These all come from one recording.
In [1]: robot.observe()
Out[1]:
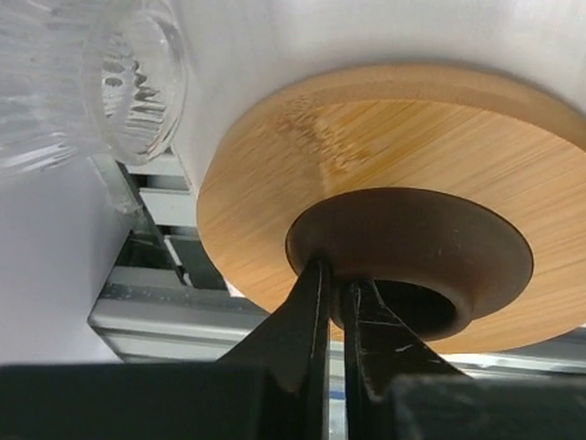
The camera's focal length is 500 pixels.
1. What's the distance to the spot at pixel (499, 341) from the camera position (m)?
Approx. 0.157 m
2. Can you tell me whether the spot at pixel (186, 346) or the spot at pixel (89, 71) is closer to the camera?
The spot at pixel (89, 71)
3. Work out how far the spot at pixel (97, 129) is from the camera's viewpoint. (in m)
Approx. 0.096 m
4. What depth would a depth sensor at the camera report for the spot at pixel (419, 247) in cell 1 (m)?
Approx. 0.118 m
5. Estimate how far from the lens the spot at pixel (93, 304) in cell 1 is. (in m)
Approx. 0.242 m
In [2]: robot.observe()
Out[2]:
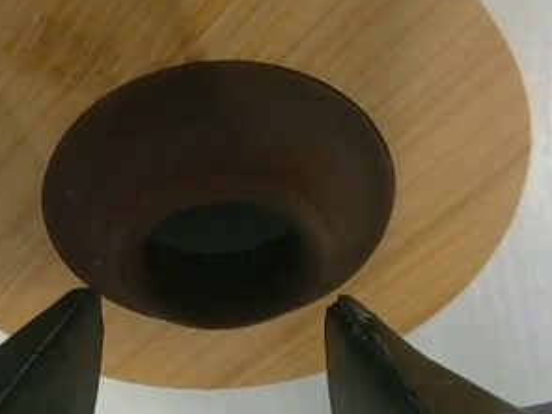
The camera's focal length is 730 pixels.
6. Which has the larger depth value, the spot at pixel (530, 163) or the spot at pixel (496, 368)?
The spot at pixel (496, 368)
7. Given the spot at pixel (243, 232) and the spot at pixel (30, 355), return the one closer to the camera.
The spot at pixel (30, 355)
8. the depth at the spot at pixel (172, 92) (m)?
Approx. 0.120 m
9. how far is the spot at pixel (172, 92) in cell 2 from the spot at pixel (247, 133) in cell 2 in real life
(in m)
Approx. 0.014 m
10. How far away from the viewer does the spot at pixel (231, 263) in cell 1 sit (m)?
Approx. 0.155 m
